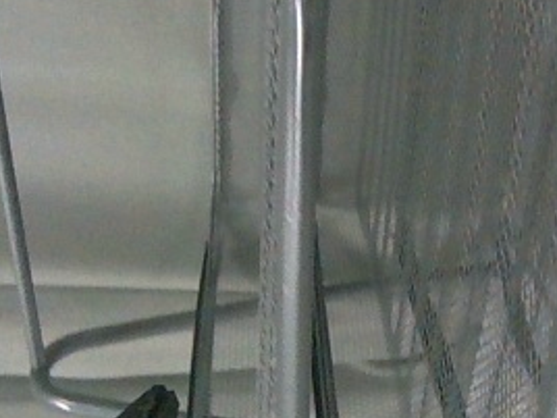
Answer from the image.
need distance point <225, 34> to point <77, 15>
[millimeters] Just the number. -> 78
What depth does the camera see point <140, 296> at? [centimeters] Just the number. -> 51.0
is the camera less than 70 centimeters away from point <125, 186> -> yes
